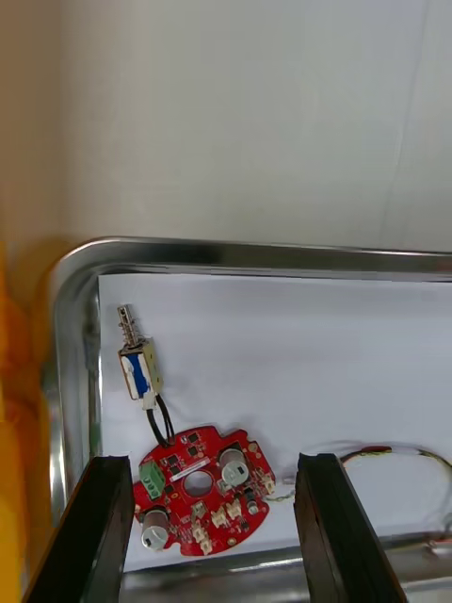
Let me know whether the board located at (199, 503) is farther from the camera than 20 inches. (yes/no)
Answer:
no
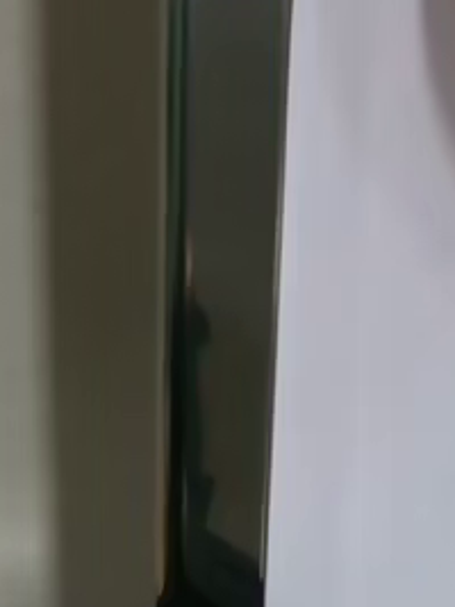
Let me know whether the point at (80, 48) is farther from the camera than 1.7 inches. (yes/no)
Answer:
yes
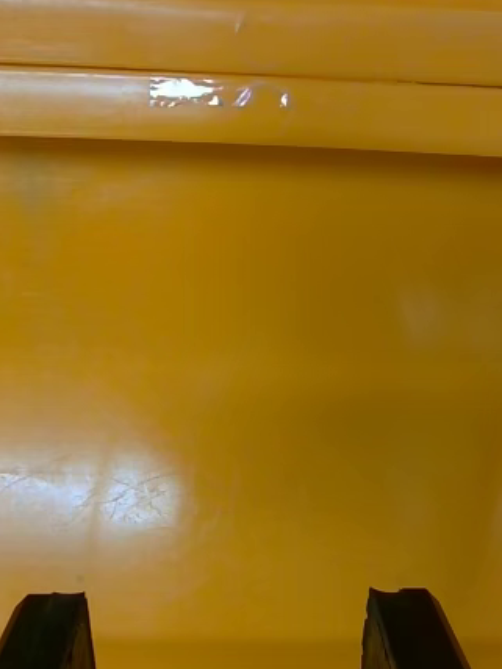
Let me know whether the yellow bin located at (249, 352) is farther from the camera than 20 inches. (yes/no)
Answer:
no
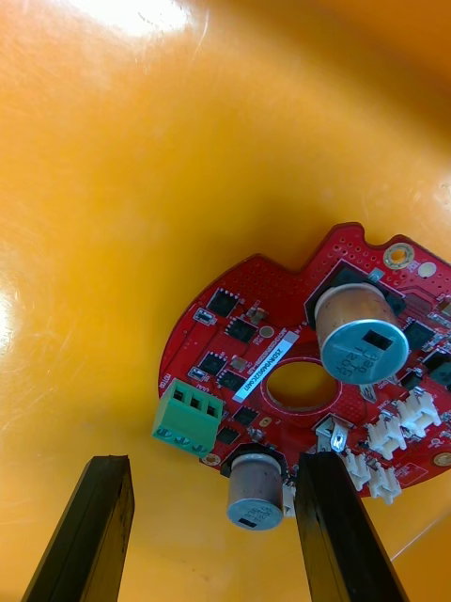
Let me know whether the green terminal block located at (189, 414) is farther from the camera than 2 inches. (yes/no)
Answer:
yes
